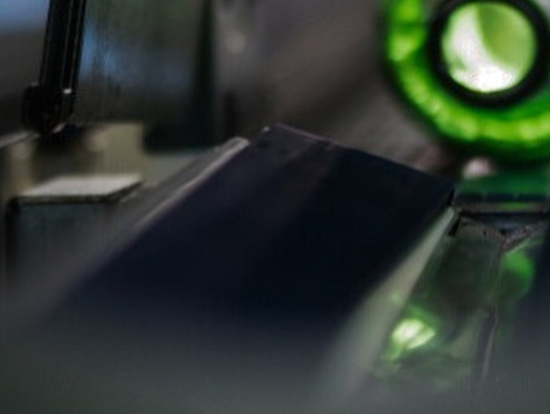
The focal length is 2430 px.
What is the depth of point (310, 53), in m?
0.568
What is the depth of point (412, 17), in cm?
49.9
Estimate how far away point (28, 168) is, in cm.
42.2
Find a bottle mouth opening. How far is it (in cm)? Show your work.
Position in the image: (490, 46)
Edges: (434, 11), (545, 79)
Span in the image = √((545 − 434)² + (79 − 11)²) = 130 px
Real span ≈ 2.6 cm
Distance from the camera = focal length × real span / span in the image = 2430 × 2.6 / 130 = 48.6 cm
